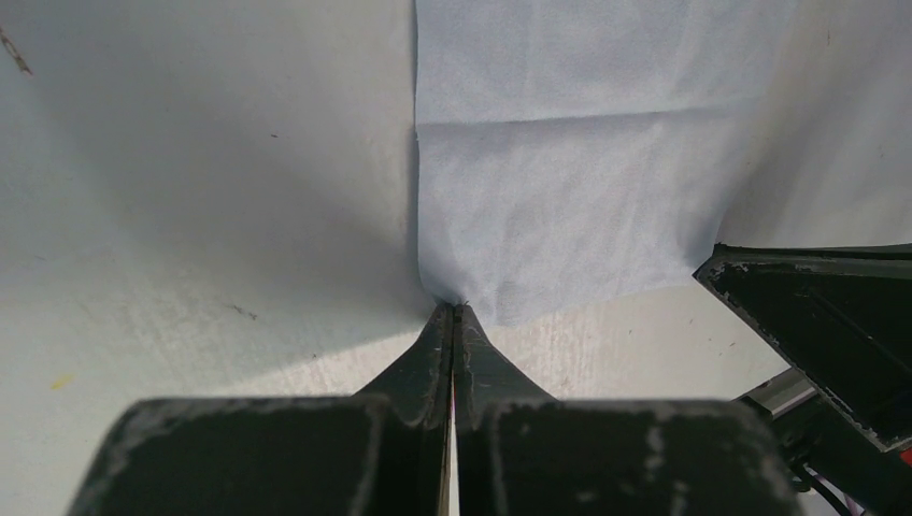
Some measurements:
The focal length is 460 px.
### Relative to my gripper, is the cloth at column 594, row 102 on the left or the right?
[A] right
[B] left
A

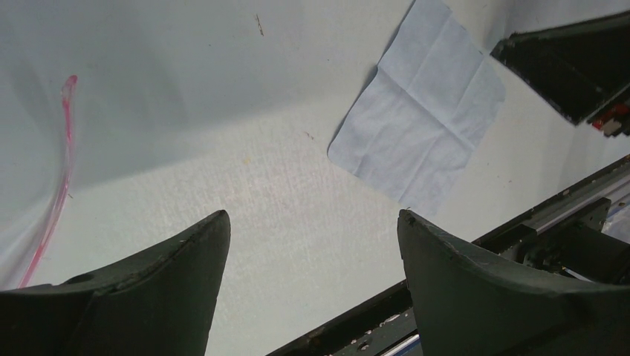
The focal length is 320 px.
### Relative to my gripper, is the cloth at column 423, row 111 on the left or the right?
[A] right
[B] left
A

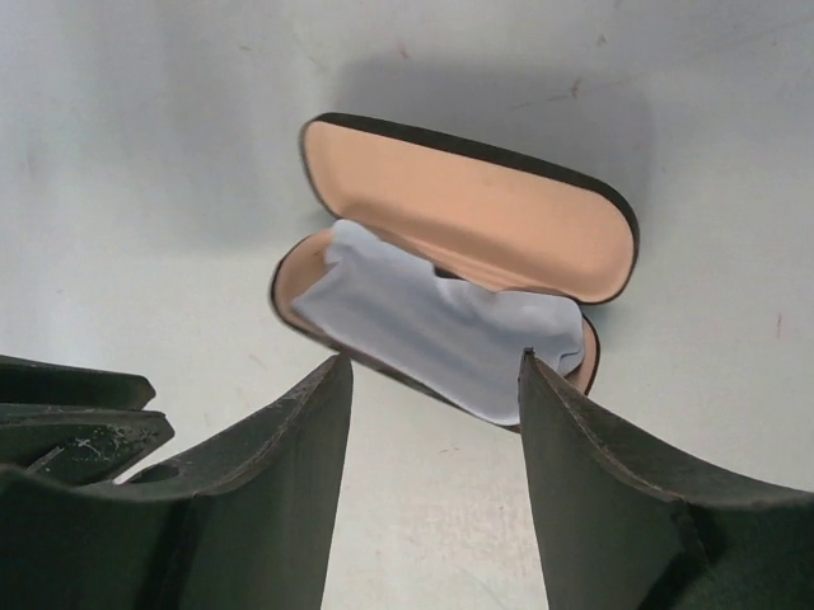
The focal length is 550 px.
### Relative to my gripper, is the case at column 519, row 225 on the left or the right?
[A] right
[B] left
A

